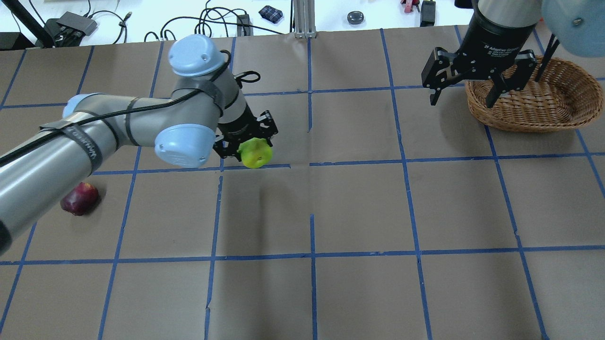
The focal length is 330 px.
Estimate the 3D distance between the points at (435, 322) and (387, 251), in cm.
17.5
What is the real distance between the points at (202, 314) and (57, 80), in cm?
89.1
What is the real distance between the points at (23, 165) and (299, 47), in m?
0.842
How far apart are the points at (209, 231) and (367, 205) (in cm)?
40.1
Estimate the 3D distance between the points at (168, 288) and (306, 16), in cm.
83.8
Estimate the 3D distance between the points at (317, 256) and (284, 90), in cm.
49.9
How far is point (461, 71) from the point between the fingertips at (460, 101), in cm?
8.5
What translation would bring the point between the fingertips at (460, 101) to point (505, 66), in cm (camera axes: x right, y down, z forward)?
2.4, -3.2, -8.7
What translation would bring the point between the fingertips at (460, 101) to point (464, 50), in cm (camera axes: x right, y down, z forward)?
-4.5, -4.8, -10.7
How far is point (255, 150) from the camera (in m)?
0.755
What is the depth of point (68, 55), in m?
1.099
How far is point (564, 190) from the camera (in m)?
0.822
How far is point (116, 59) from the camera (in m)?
1.086
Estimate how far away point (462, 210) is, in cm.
80.8
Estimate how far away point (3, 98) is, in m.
1.042
